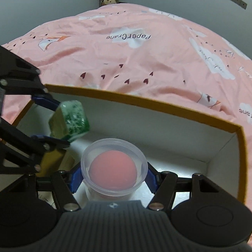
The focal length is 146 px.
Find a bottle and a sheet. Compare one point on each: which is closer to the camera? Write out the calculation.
Bottle: pixel (70, 121), depth ≈ 16.5 cm
Sheet: pixel (145, 58), depth ≈ 38.0 cm
Comparison: 16.5 < 38.0
Answer: bottle
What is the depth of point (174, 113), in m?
0.17
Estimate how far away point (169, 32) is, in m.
0.40
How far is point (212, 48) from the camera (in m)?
0.48
